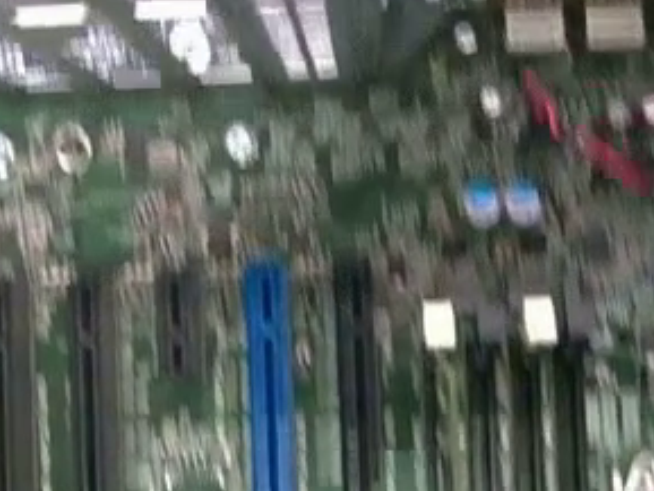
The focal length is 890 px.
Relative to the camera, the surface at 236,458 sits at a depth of 0.211 metres.
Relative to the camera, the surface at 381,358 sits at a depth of 0.208 metres.
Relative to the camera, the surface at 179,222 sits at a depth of 0.213 metres.
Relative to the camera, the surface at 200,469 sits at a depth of 0.212 metres.
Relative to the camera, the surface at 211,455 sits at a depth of 0.211 metres.
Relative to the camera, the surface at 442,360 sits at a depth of 0.207 metres.
